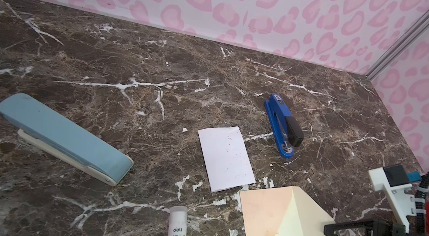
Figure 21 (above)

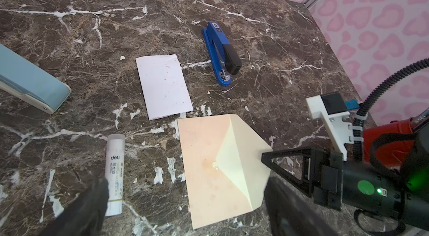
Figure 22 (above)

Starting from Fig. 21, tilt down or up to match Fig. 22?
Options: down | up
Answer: down
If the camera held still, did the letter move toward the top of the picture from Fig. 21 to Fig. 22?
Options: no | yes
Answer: yes
